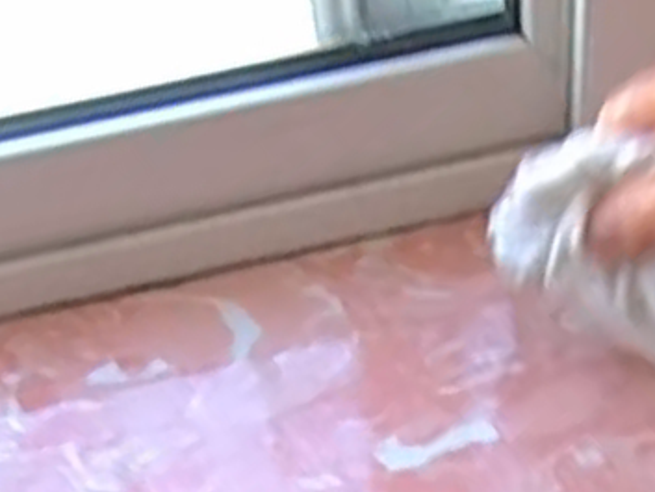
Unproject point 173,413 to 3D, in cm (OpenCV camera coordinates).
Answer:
(-5.8, 6.3, 48.1)

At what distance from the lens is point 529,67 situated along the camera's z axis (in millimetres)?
521

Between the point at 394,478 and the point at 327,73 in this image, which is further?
the point at 327,73

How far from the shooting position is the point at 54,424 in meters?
0.48

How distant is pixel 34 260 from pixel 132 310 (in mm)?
47

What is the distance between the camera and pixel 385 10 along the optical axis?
52.7 centimetres

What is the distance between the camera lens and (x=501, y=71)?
1.728 feet

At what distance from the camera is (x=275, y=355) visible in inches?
19.57

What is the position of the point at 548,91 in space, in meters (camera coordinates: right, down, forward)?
(0.092, -0.064, 0.525)

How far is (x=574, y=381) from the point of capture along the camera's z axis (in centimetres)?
46.6

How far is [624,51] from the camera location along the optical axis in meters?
0.50

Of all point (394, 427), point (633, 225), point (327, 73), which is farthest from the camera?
point (327, 73)

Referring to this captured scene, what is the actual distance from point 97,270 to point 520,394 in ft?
0.61

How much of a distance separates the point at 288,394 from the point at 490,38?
167 mm

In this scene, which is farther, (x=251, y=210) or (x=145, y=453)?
(x=251, y=210)

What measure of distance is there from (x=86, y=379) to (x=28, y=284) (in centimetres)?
5.7

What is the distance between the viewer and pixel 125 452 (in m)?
0.47

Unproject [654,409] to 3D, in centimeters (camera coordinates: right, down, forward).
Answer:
(11.8, 5.9, 45.1)

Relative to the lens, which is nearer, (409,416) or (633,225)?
(633,225)

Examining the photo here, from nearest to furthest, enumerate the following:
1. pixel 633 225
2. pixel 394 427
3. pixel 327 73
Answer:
1. pixel 633 225
2. pixel 394 427
3. pixel 327 73

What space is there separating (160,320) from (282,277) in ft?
0.17

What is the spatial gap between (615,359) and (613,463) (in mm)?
45

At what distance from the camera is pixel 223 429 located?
0.47 metres
